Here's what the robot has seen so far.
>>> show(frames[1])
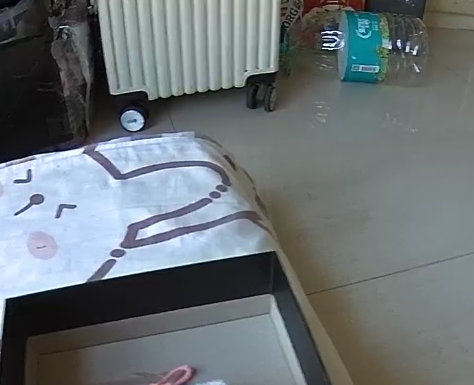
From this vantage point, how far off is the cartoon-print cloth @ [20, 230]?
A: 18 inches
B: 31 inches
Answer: A: 18 inches
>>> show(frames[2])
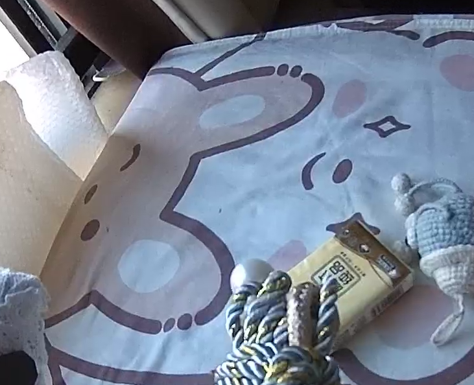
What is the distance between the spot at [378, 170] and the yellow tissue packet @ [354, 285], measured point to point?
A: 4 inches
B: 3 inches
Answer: A: 4 inches
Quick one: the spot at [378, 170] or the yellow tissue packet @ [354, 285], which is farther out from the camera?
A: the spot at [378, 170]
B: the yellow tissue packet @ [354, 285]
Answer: A: the spot at [378, 170]
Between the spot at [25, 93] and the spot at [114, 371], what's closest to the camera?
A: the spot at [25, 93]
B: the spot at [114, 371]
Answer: B: the spot at [114, 371]
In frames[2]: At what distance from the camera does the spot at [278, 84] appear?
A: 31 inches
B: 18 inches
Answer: B: 18 inches
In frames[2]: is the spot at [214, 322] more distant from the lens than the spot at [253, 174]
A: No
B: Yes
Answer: A: No
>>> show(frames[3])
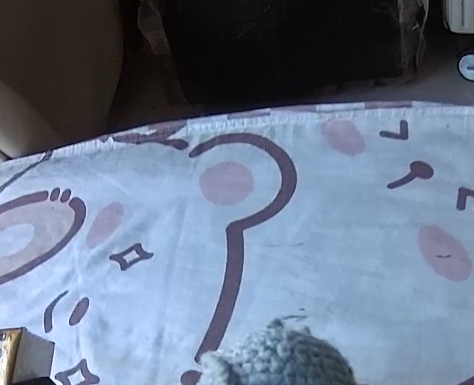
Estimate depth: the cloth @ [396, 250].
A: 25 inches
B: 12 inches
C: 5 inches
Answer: B: 12 inches
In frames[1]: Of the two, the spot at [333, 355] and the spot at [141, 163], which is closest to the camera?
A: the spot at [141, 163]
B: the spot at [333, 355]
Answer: B: the spot at [333, 355]
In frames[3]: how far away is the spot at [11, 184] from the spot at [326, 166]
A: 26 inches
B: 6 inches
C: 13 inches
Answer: C: 13 inches
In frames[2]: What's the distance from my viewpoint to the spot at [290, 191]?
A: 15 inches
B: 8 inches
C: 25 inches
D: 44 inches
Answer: A: 15 inches
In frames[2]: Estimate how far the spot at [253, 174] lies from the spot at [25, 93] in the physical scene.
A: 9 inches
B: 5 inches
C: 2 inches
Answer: A: 9 inches
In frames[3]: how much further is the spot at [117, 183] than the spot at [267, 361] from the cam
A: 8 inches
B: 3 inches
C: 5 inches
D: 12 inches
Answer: D: 12 inches
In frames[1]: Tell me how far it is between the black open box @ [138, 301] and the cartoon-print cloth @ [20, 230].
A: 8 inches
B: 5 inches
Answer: A: 8 inches
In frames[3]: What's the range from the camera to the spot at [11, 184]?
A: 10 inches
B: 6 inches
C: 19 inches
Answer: C: 19 inches
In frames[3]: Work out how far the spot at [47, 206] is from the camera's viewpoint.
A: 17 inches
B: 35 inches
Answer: A: 17 inches
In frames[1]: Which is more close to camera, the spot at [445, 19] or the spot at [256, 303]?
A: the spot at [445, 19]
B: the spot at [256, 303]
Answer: B: the spot at [256, 303]
